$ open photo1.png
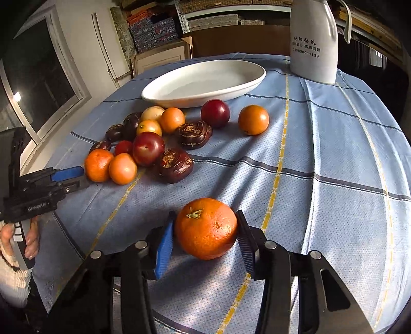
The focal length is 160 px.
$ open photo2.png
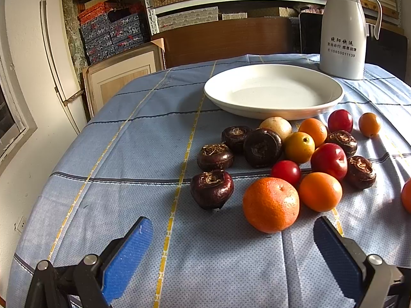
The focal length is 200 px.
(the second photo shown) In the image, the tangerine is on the right.
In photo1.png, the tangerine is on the left.
